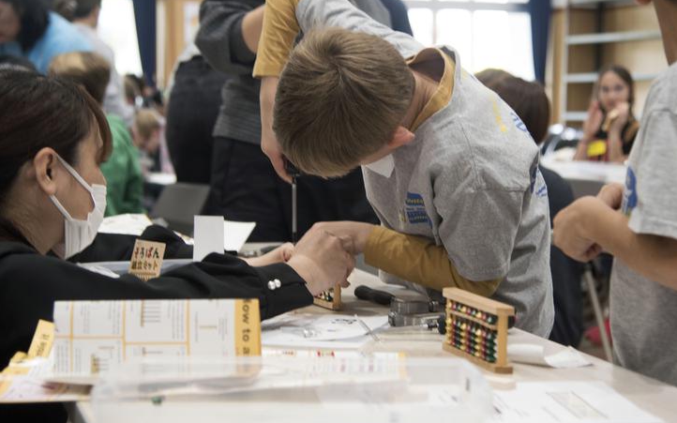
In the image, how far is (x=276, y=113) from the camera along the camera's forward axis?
142 centimetres

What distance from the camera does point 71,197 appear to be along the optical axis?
1.49 m

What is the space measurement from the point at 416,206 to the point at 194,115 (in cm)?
179

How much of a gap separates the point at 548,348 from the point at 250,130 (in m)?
1.24

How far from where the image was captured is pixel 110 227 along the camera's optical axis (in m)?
2.26

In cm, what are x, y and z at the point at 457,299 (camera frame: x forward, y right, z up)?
(123, 17, -12)

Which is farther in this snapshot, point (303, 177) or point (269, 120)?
point (303, 177)

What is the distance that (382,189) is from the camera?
5.50 feet

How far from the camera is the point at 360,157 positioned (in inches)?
55.8

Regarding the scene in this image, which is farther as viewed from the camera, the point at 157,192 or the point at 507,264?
the point at 157,192

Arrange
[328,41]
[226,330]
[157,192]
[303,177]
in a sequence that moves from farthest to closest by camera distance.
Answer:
[157,192]
[303,177]
[328,41]
[226,330]

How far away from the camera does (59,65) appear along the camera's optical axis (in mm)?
3161

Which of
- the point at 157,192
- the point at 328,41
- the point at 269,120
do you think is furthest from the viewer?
the point at 157,192

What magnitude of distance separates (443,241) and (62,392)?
0.72 metres

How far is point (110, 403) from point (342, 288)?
866mm

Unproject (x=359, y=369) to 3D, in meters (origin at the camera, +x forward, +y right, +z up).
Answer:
(0.92, 0.02, -0.16)

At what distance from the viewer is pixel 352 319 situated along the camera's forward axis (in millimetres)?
1450

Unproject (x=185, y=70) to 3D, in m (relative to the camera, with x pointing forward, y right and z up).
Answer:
(3.25, -0.57, 0.53)

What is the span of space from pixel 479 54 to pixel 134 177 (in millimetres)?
9170

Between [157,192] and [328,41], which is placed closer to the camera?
[328,41]

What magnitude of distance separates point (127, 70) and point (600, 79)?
241 inches

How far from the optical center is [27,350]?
118 cm

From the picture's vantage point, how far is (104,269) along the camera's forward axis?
161 cm
